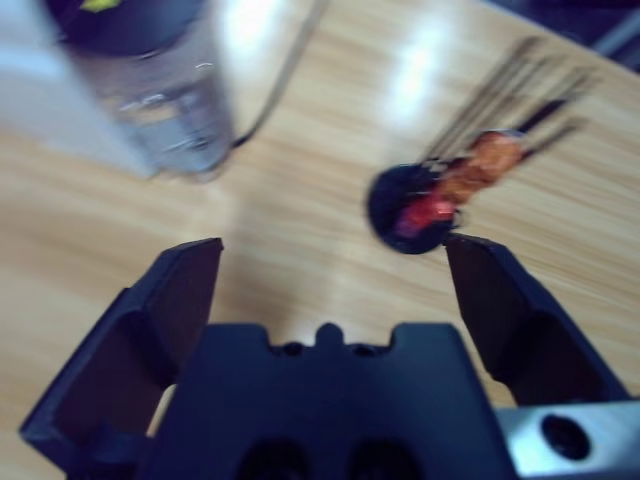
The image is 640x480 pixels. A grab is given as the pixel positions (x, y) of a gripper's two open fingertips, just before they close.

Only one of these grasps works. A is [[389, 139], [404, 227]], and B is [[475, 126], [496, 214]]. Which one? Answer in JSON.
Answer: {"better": "B", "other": "misses"}

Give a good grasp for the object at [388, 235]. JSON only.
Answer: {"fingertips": [[467, 130], [495, 208]]}

